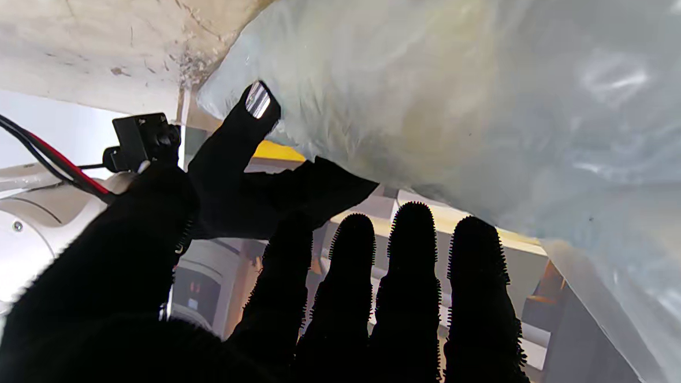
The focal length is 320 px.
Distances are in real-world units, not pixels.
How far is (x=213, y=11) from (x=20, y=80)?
1.669ft

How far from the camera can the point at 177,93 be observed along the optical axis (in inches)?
17.56

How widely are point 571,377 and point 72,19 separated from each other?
574mm

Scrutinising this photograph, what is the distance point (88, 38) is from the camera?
0.262 m

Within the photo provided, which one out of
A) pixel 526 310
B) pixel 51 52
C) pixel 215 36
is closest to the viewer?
pixel 215 36

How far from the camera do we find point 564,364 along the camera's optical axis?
35.6cm

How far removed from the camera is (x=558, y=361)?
1.180ft

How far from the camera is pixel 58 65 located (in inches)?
14.07

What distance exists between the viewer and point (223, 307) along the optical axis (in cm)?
87.4

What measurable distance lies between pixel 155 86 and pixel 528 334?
0.568 metres

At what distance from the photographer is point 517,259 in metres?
0.407

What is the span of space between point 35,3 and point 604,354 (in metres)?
0.586

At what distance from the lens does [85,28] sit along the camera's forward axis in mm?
242

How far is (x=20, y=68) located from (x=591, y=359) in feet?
2.529

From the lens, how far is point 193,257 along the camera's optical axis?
1024 millimetres

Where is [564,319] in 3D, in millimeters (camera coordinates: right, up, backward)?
(252, -144, -365)

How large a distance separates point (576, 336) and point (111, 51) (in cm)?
56.4

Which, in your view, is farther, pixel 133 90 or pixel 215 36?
pixel 133 90

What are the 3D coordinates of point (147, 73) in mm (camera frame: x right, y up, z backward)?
(-223, 136, -353)

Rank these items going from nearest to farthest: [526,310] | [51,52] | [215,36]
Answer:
[215,36], [51,52], [526,310]

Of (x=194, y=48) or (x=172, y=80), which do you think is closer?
(x=194, y=48)

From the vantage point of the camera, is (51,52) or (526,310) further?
(526,310)

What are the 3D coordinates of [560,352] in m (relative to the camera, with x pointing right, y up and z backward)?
(0.246, -0.180, -0.360)
